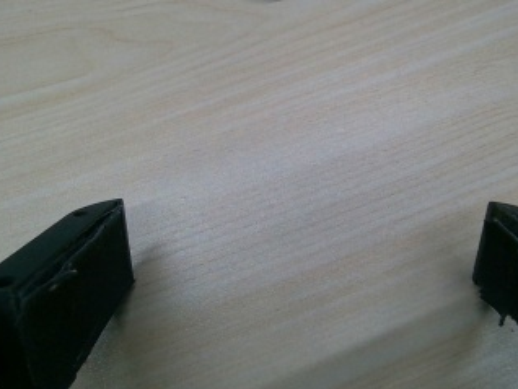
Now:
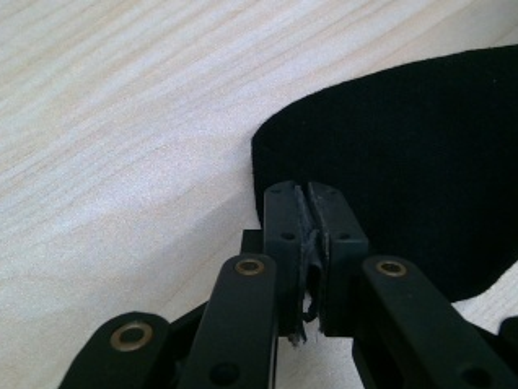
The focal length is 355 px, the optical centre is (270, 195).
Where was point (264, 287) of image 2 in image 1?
on the gripper
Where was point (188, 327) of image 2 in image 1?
on the gripper
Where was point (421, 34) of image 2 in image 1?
out of view
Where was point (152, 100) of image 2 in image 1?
out of view
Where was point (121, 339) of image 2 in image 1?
on the gripper
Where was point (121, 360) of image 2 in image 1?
on the gripper
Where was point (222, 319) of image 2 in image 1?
on the gripper
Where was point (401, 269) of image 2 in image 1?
on the gripper
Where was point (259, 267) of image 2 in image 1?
on the gripper
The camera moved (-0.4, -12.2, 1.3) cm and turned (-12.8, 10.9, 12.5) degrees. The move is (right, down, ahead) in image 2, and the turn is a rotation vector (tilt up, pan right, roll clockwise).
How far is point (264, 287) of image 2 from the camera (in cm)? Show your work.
In image 1: it moves with the camera, so can't triangulate
Depth by eye ≈ 6.3 cm
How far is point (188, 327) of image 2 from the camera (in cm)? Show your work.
In image 1: it moves with the camera, so can't triangulate
Depth by eye ≈ 6.5 cm
